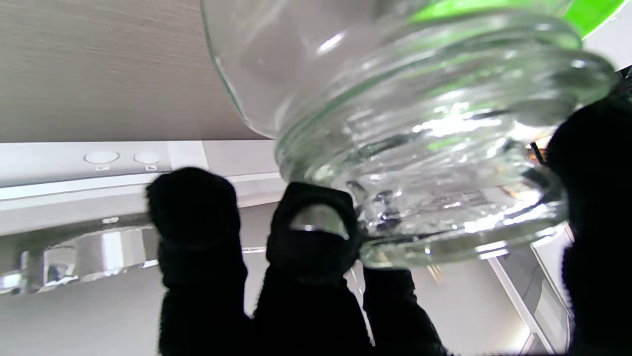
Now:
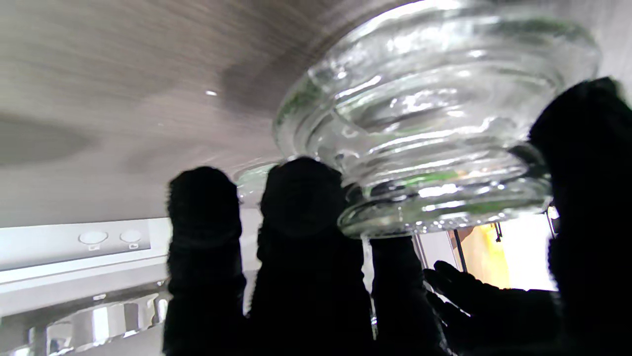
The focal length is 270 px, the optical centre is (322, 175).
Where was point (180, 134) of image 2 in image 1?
out of view
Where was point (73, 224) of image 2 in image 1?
[76, 142]
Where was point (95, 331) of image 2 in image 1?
[106, 258]
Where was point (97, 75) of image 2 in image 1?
out of view
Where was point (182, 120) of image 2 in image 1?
out of view
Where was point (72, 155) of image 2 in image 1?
out of view
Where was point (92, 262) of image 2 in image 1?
[101, 183]
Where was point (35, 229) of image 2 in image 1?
[31, 145]
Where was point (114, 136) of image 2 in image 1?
out of view
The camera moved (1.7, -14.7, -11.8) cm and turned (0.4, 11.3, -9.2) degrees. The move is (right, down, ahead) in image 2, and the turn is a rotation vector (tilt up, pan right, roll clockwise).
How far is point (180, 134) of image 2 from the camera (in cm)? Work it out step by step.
Match in image 1: out of view, so can't triangulate
Depth by eye ≈ 12.4 cm
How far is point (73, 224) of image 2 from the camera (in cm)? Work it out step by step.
Match in image 1: (76, 142)
Lens distortion: small
Without the rotation = (76, 142) rotated by (-0.4, -11.3, 9.2) degrees = (-32, 83)
Shift in y = 83 − 224 = -141 px
Pixels from centre = 83 − 175 = -92 px
Depth = (focal length × move down − pixels from centre × move ahead) / shift = (270 × (-14.7) − (-92) × (-11.8)) / (-141) = (-3969 − 1085.6) / (-141) = -5054.6 / (-141) = 35.8 cm
